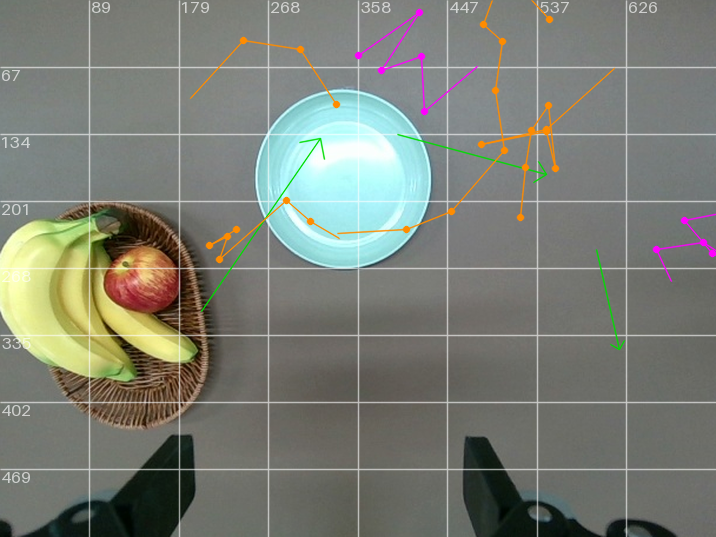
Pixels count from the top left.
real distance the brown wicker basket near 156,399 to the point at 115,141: 12.7 inches
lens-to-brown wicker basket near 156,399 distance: 22.7 inches
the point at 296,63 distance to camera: 20.5 inches
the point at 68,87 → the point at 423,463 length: 24.9 inches
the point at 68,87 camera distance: 21.2 inches
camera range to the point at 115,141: 21.5 inches
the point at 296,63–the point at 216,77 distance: 3.7 inches
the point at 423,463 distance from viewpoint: 22.8 inches
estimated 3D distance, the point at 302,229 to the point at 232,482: 13.8 inches
